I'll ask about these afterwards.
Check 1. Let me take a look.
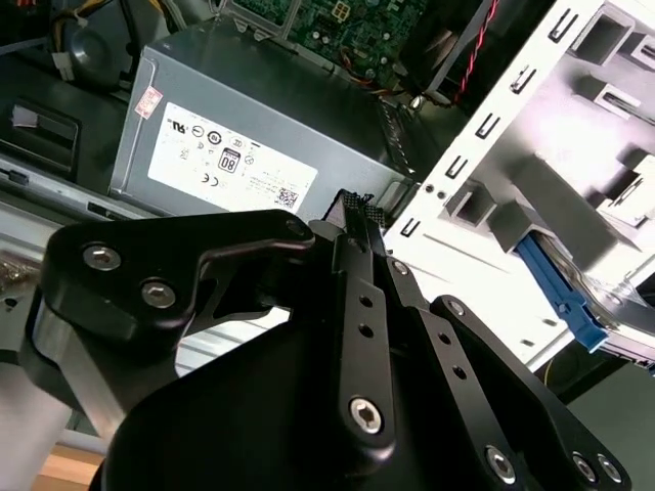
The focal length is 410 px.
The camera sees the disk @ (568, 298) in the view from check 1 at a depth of 30 cm.
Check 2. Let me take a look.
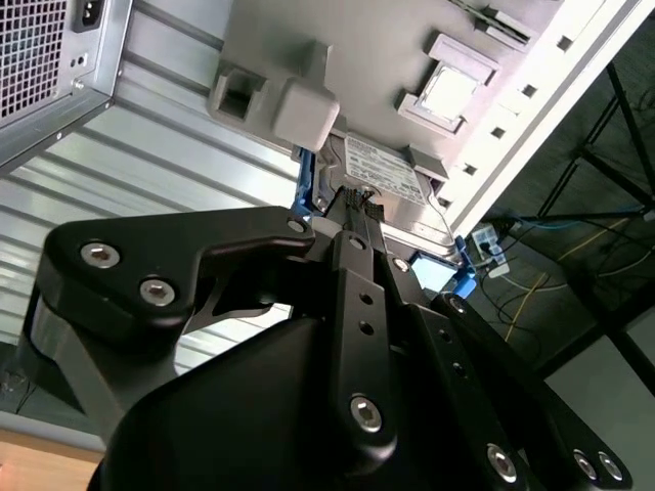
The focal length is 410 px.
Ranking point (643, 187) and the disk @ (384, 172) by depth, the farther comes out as point (643, 187).
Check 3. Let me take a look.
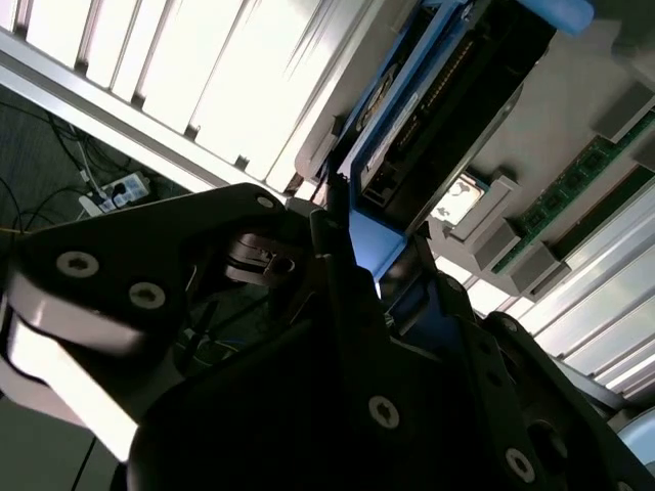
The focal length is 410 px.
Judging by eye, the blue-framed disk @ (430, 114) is 12 cm from the camera.
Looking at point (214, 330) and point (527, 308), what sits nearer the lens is point (527, 308).
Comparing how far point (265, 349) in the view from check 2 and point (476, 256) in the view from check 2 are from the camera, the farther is point (476, 256) in the view from check 2.
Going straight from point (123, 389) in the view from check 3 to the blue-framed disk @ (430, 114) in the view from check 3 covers 10 cm.
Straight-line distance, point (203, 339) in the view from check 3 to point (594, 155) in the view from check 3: 98 cm.
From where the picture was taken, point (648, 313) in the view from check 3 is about 32 cm away.
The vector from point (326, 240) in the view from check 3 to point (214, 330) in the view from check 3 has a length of 100 cm.
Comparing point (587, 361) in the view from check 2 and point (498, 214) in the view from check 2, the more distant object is point (587, 361) in the view from check 2.
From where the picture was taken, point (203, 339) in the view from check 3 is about 104 cm away.
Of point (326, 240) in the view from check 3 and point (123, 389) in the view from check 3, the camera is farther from point (326, 240) in the view from check 3.
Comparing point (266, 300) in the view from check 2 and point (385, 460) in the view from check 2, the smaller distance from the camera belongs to point (385, 460) in the view from check 2.
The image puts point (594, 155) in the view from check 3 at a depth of 24 cm.
